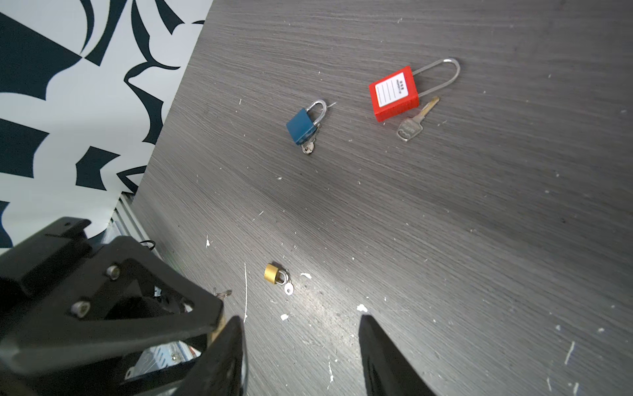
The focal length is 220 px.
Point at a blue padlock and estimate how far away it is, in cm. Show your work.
Position in the image: (302, 127)
Opposite edges: (291, 119), (318, 128)
Size in the image = √((318 − 291)² + (128 − 119)²) = 28 px
True size ≈ 4.2 cm
Distance from the camera = focal length × true size ÷ size in the image = 220 × 4.2 ÷ 28 = 33.0 cm
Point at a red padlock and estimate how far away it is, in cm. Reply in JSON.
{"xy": [396, 96], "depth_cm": 24.0}
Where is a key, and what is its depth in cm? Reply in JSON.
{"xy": [409, 128], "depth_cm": 24.4}
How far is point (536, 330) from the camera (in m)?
0.173
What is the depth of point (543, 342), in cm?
17.0
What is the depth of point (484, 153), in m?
0.209
